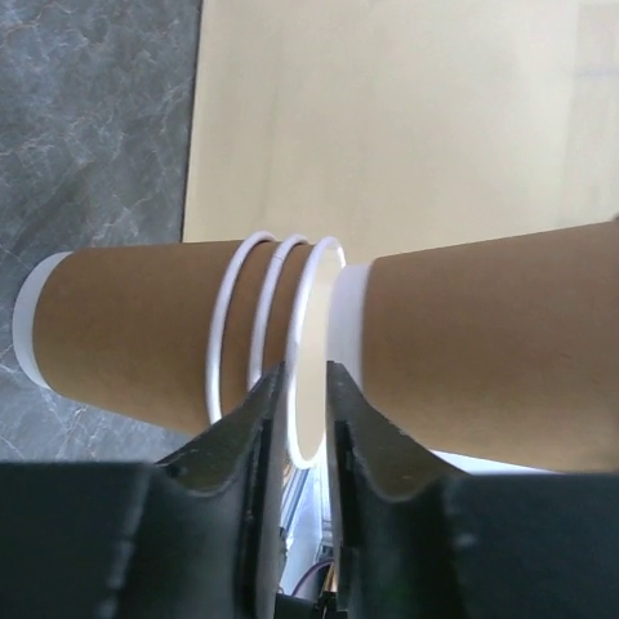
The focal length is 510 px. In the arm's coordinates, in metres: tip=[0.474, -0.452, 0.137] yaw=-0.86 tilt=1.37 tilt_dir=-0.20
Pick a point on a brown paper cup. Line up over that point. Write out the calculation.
Brown paper cup: pixel (516, 351)
Spot straight below the gripper: (304, 374)
Gap right in the picture ≈ 0.006 m
Gap up in the picture ≈ 0.009 m
Picture right, in the arm's axes = (cos(yaw), sin(yaw)) = (cos(-0.86), sin(-0.86)) = (0.652, -0.758)
Picture up, in the arm's axes = (-sin(yaw), cos(yaw)) = (0.758, 0.652)
Move = gap right · picture right + gap up · picture up = 0.006 · (0.652, -0.758) + 0.009 · (0.758, 0.652) = (0.011, 0.001) m
Goal = tip + move = (0.474, -0.452) + (0.011, 0.001) = (0.485, -0.451) m
Length of the move = √(0.011² + 0.001²) = 0.011 m
Already lined up (within 0.02 m)? 0.011 < 0.02, so yes
